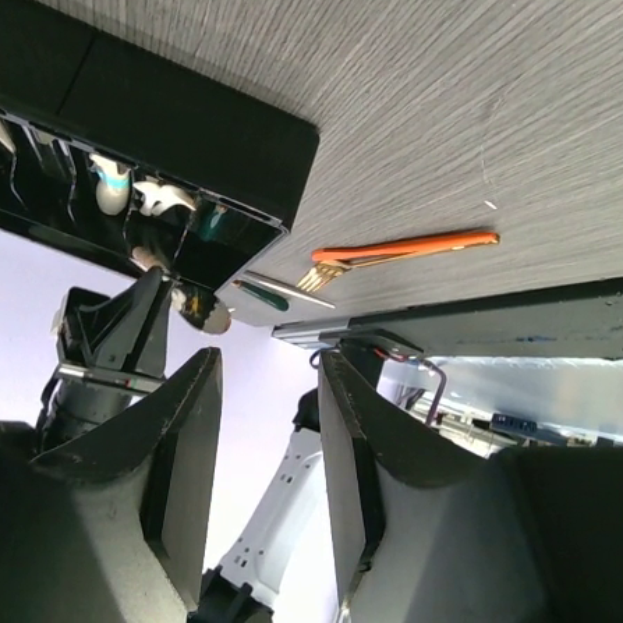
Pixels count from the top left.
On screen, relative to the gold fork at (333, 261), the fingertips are lower.
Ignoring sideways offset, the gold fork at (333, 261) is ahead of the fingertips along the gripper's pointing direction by 0.210 m.
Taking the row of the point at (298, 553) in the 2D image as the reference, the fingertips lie above it.
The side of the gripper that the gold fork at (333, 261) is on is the right.
